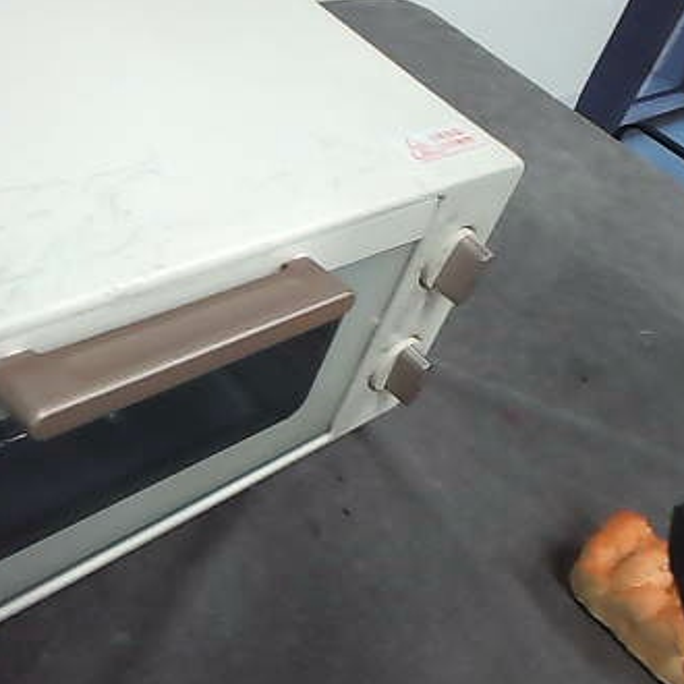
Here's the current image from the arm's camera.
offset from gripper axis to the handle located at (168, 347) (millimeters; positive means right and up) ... -51, -46
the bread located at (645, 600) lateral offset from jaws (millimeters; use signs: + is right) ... +165
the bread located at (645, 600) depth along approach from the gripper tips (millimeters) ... 301
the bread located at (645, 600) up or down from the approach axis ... down
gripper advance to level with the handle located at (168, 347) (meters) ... 0.173
